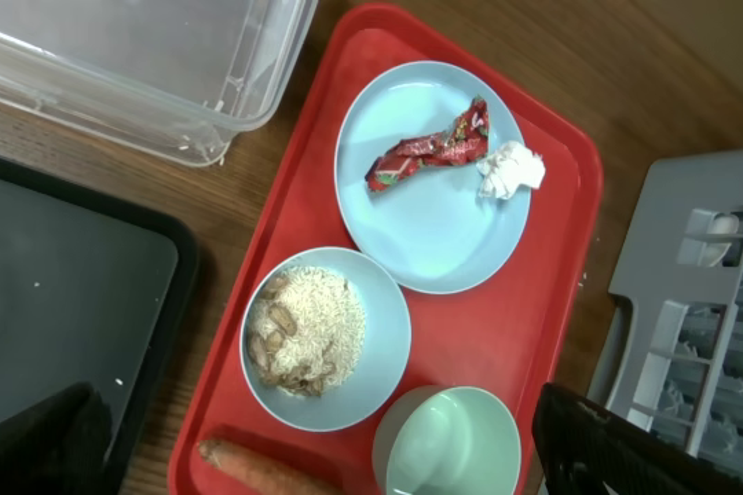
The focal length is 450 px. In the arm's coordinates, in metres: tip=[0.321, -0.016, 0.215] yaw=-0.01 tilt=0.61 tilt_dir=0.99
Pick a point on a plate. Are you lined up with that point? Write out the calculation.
Plate: pixel (440, 234)
Spot straight below the gripper: (204, 311)
Offset right in the image ≈ 0.189 m
Offset up in the image ≈ 0.059 m
Image right, in the arm's axes = (cos(yaw), sin(yaw)) = (cos(-0.01), sin(-0.01)) = (1.000, -0.010)
Image up, in the arm's axes = (-sin(yaw), cos(yaw)) = (0.010, 1.000)
Move = offset right × image right + offset up × image up = 0.189 × (1.000, -0.010) + 0.059 × (0.010, 1.000) = (0.190, 0.057) m
New position = tip + move = (0.321, -0.016) + (0.190, 0.057) = (0.511, 0.041) m
Distance to move = √(0.190² + 0.057²) = 0.198 m
Lined up (within 0.02 m)? 0.198 ≥ 0.02, so no
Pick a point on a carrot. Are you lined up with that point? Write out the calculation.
Carrot: pixel (263, 475)
Spot straight below the gripper: (204, 311)
Offset right in the image ≈ 0.037 m
Offset up in the image ≈ -0.109 m
Image right, in the arm's axes = (cos(yaw), sin(yaw)) = (cos(-0.01), sin(-0.01)) = (1.000, -0.010)
Image up, in the arm's axes = (-sin(yaw), cos(yaw)) = (0.010, 1.000)
Move = offset right × image right + offset up × image up = 0.037 × (1.000, -0.010) + (-0.109) × (0.010, 1.000) = (0.036, -0.109) m
New position = tip + move = (0.321, -0.016) + (0.036, -0.109) = (0.357, -0.125) m
Distance to move = √(0.036² + (-0.109)²) = 0.115 m
Lined up (within 0.02 m)? 0.115 ≥ 0.02, so no
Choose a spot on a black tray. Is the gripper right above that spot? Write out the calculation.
Black tray: pixel (135, 270)
Spot straight below the gripper: (204, 311)
Offset right in the image ≈ -0.045 m
Offset up in the image ≈ 0.028 m
Image right, in the arm's axes = (cos(yaw), sin(yaw)) = (cos(-0.01), sin(-0.01)) = (1.000, -0.010)
Image up, in the arm's axes = (-sin(yaw), cos(yaw)) = (0.010, 1.000)
Move = offset right × image right + offset up × image up = -0.045 × (1.000, -0.010) + 0.028 × (0.010, 1.000) = (-0.045, 0.028) m
New position = tip + move = (0.321, -0.016) + (-0.045, 0.028) = (0.276, 0.012) m
Distance to move = √((-0.045)² + 0.028²) = 0.053 m
Lined up (within 0.02 m)? 0.053 ≥ 0.02, so no
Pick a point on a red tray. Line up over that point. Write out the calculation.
Red tray: pixel (490, 329)
Spot straight below the gripper: (204, 311)
Offset right in the image ≈ 0.246 m
Offset up in the image ≈ -0.024 m
Image right, in the arm's axes = (cos(yaw), sin(yaw)) = (cos(-0.01), sin(-0.01)) = (1.000, -0.010)
Image up, in the arm's axes = (-sin(yaw), cos(yaw)) = (0.010, 1.000)
Move = offset right × image right + offset up × image up = 0.246 × (1.000, -0.010) + (-0.024) × (0.010, 1.000) = (0.246, -0.026) m
New position = tip + move = (0.321, -0.016) + (0.246, -0.026) = (0.567, -0.042) m
Distance to move = √(0.246² + (-0.026)²) = 0.247 m
Lined up before moving (within 0.02 m)? 0.247 ≥ 0.02, so no
